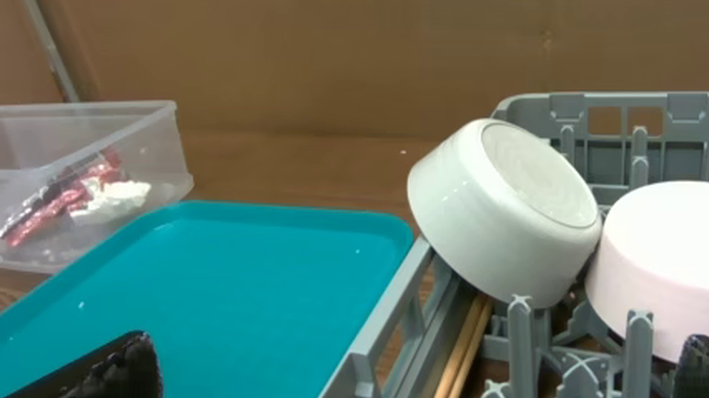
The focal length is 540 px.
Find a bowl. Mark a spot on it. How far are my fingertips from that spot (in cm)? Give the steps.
Where the fingertips would meet: pixel (413, 363), depth ≈ 9.5 cm
Bowl: pixel (503, 202), depth ≈ 26.7 cm
Forward = object depth − fingertip depth = 26.7 − 9.5 = 17.2 cm
Right of the fingertips ≈ 4.4 cm
Down from the fingertips ≈ -1.6 cm
Distance = √(forward² + right² + down²) = √(17.2² + 4.4² + (-1.6)²) = 17.8 cm
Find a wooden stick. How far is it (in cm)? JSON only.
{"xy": [450, 372], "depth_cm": 29.0}
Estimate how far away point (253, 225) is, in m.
0.532
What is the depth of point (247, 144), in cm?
75.8
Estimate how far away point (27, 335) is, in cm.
41.6
